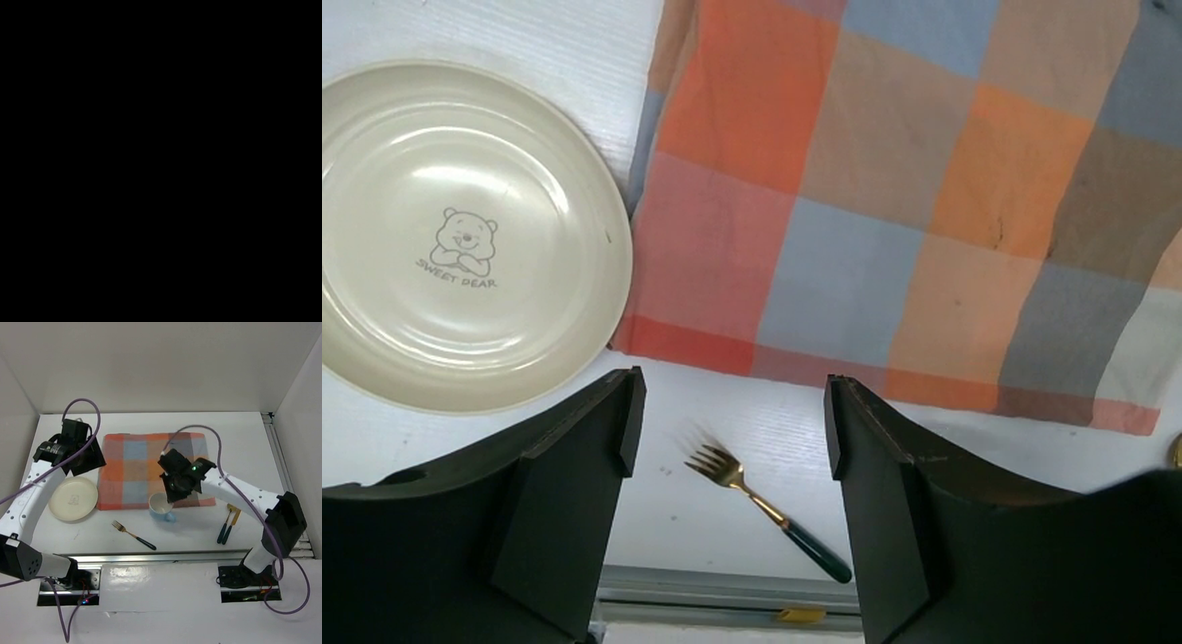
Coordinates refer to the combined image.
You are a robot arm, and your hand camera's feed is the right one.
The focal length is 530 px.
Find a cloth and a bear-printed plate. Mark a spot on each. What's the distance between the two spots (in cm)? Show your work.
Cloth: at (900, 201), depth ≈ 36.4 cm
Bear-printed plate: at (464, 235), depth ≈ 31.5 cm
Offset in the image plane ≈ 27.8 cm
Depth offset = 36.4 - 31.5 = 4.9 cm
Distance = √(offset in the image plane² + depth offset²) = √(27.8² + 4.9²) = 28.2 cm
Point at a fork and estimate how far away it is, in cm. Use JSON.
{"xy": [759, 503], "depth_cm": 40.8}
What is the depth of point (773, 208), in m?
0.35
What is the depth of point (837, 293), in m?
0.37
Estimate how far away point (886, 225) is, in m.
0.37
